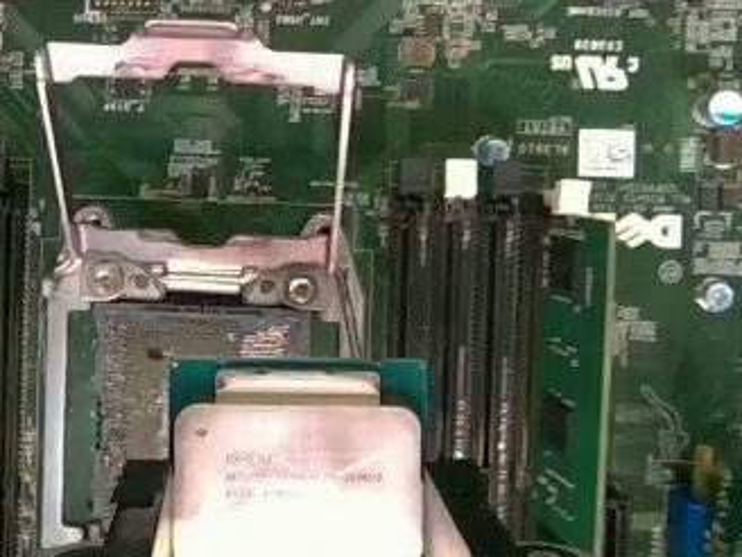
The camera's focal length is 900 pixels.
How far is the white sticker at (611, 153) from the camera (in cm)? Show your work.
Physical span ≈ 1.3 cm
Endpoints: (577, 153), (634, 153)
Span in the image = 634 − 577 = 57 px
Depth = focal length × physical span ÷ span in the image = 900 × 1.3 ÷ 57 = 20.5 cm
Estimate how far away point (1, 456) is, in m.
0.217
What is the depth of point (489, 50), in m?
0.214
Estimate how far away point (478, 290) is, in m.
0.210
